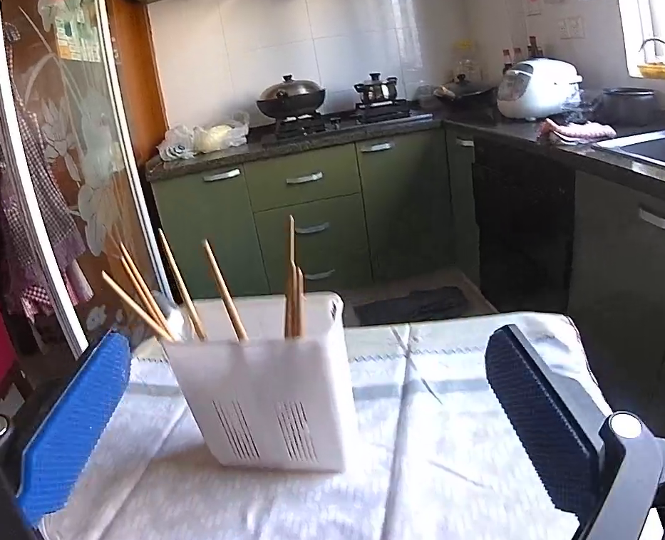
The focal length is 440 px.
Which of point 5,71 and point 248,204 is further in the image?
point 248,204

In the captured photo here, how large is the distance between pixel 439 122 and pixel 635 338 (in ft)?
4.023

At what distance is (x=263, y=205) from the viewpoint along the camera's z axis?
1.808 metres

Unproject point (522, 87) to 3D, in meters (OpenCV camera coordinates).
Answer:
(0.685, -0.621, 1.350)

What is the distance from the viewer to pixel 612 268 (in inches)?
35.37

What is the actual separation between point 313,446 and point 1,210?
1188 millimetres

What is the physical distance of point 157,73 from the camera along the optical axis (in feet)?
6.570

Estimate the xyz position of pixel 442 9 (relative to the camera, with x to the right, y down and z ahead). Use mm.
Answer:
(637, -1416, 2071)

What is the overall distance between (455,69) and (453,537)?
2.354m

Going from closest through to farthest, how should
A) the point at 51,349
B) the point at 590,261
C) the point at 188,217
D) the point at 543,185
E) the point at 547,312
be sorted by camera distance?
the point at 590,261
the point at 543,185
the point at 547,312
the point at 188,217
the point at 51,349

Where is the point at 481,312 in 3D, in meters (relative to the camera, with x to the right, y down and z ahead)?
(0.632, 0.190, 1.793)

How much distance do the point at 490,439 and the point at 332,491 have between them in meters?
0.151

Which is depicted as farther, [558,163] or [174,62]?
[174,62]

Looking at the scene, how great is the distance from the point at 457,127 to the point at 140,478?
160.8 cm

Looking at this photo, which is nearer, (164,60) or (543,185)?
(543,185)

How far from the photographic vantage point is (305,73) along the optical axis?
6.914ft

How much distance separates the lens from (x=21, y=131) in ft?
2.632

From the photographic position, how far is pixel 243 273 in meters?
1.934

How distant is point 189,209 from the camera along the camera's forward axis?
69.57 inches

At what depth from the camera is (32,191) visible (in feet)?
2.703

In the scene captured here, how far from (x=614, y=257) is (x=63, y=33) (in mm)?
1655

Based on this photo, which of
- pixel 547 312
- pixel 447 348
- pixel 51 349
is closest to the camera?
pixel 447 348

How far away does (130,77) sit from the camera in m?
1.717
